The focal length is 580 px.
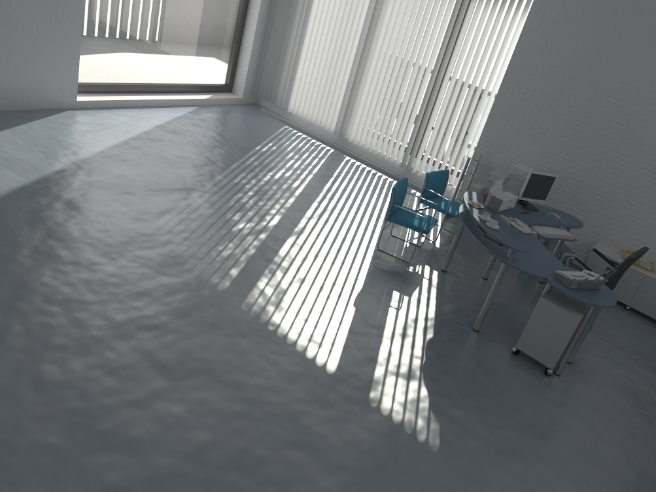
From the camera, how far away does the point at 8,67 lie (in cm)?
674

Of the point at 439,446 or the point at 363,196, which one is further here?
the point at 363,196

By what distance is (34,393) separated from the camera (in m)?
3.34

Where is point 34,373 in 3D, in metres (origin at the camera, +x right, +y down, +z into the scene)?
(-1.75, 0.76, 3.47)

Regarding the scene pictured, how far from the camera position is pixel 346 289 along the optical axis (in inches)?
209

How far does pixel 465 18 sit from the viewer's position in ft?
24.5

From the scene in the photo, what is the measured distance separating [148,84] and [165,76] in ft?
1.15

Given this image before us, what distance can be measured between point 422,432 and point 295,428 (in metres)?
0.89

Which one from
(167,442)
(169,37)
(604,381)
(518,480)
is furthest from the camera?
(169,37)

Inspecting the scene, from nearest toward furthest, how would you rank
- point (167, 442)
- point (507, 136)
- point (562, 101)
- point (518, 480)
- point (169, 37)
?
1. point (167, 442)
2. point (518, 480)
3. point (562, 101)
4. point (507, 136)
5. point (169, 37)

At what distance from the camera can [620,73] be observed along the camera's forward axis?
21.3ft

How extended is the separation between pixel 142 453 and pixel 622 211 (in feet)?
19.5

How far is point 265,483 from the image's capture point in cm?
321

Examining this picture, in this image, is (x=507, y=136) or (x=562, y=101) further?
(x=507, y=136)

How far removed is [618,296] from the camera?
21.6 feet

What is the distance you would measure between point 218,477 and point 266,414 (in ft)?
1.91

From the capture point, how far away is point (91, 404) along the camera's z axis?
3.38 meters

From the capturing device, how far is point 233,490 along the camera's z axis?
3.12m

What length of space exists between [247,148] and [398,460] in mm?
5386

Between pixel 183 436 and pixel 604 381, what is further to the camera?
pixel 604 381

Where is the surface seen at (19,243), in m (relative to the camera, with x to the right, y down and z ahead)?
(-2.45, -0.02, 4.61)

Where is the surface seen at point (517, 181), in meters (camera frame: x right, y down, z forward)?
(2.44, -0.83, 7.47)

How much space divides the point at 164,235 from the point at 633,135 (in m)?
5.23
